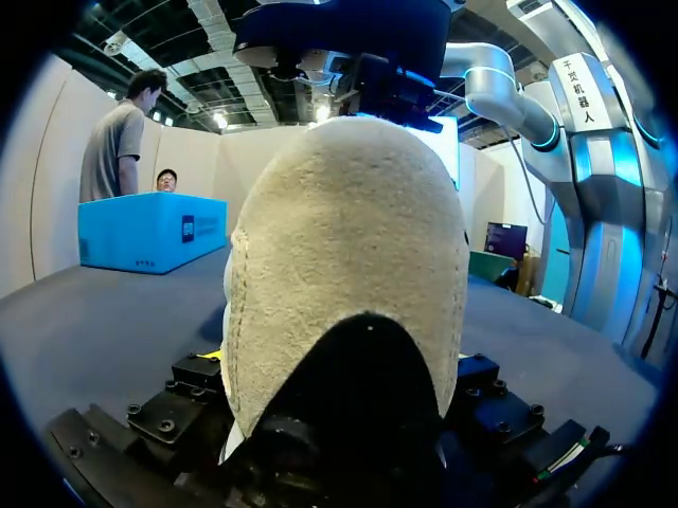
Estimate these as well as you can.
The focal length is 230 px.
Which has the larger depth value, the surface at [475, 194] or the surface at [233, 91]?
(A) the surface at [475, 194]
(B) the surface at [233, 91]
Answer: B
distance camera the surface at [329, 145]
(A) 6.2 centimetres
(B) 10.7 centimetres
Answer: A
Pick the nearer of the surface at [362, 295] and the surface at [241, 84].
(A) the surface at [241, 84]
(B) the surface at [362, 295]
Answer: B
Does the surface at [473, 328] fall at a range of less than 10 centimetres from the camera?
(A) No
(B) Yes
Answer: A
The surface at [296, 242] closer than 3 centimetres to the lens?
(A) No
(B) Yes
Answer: A
